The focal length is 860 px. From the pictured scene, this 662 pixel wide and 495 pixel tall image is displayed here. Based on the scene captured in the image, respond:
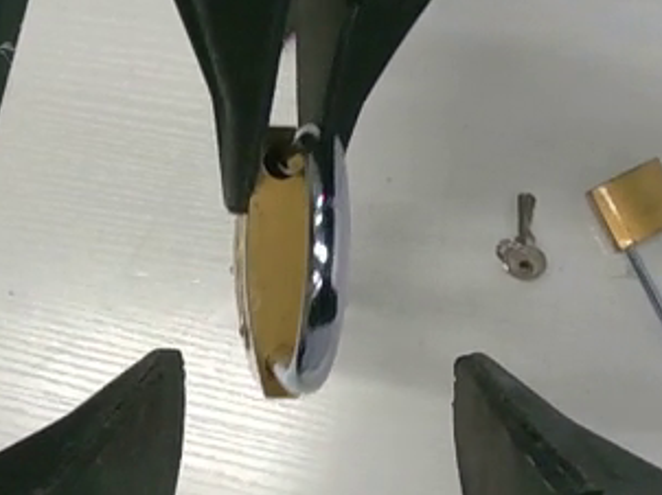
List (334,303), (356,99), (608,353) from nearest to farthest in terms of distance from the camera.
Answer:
(334,303) → (356,99) → (608,353)

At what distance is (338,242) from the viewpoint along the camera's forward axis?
0.544 feet

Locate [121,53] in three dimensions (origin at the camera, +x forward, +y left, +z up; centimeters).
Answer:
(36.1, 8.8, 8.1)

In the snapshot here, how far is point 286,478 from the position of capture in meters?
0.33

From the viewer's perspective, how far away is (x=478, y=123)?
1.136 ft

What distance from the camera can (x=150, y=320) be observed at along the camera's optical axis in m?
0.34

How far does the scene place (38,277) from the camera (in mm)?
347

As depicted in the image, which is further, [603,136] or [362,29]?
[603,136]

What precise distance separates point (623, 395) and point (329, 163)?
19.7cm

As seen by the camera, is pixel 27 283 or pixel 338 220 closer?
pixel 338 220

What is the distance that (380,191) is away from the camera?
1.129ft

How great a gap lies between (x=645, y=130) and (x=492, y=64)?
6.6 cm

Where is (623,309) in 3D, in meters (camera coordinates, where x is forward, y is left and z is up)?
(0.330, -0.112, -0.024)

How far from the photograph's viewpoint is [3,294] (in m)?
0.35

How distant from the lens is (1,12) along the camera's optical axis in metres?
0.39

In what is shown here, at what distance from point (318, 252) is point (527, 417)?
0.06 meters

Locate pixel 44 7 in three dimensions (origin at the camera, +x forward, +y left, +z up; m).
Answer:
(0.367, 0.122, 0.102)

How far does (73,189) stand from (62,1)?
0.08 meters

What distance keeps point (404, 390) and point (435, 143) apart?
9.9 centimetres

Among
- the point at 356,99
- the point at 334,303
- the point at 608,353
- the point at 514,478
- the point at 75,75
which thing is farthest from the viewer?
the point at 75,75

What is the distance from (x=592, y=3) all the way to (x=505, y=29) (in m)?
0.04

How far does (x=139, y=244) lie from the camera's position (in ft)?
1.14

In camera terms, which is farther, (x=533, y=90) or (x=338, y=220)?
(x=533, y=90)
